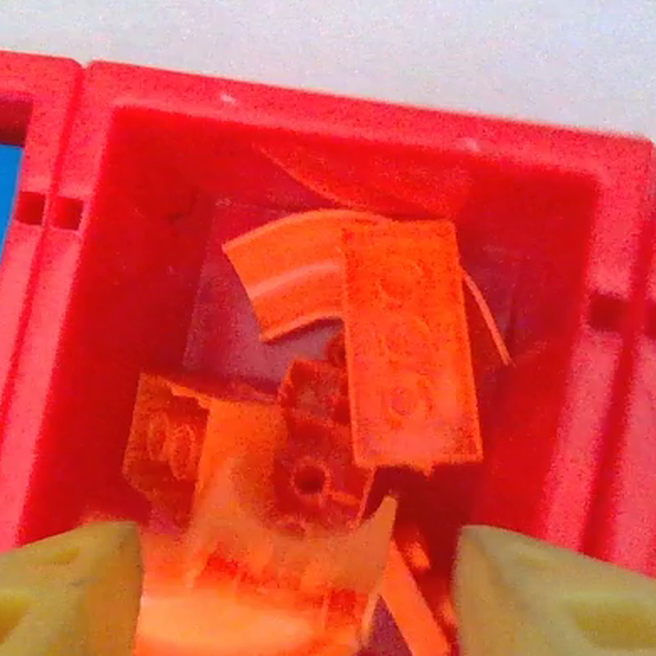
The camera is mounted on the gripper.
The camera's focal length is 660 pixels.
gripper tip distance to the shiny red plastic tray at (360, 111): 9 cm.
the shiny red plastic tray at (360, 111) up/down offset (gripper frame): Up by 5 cm.
